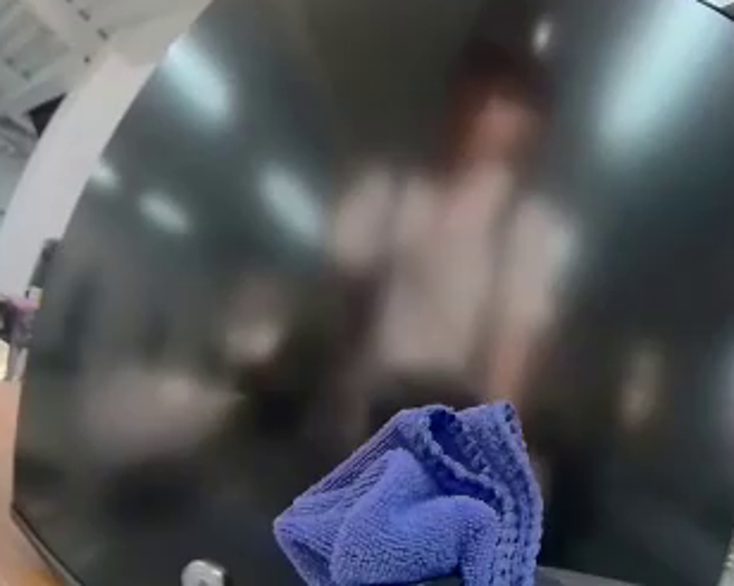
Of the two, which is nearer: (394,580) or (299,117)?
(394,580)

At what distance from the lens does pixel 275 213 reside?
6.50 inches

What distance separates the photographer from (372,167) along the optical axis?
0.517ft

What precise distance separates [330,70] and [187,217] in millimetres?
98

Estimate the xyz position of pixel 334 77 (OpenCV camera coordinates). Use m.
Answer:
(-0.021, -0.107, 0.183)

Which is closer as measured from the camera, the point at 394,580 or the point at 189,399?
the point at 394,580

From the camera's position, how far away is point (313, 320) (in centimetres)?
14.3

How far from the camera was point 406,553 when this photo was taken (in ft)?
0.266

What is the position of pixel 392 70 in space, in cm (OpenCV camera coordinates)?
(0.6, -10.7, 17.3)

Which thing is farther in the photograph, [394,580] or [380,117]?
[380,117]

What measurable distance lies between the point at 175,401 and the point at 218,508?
0.049 metres

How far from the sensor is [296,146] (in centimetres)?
17.4

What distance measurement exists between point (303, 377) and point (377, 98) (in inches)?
4.98

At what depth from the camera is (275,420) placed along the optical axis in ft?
0.453

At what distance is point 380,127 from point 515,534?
16.5 cm

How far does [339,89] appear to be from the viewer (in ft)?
0.585

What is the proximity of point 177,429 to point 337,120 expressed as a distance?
15.1 cm

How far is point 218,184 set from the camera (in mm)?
184

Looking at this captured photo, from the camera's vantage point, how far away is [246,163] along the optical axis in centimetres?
18.2

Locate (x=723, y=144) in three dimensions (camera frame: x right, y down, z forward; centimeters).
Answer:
(15.6, -8.5, 11.8)

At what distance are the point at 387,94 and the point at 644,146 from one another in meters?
0.119
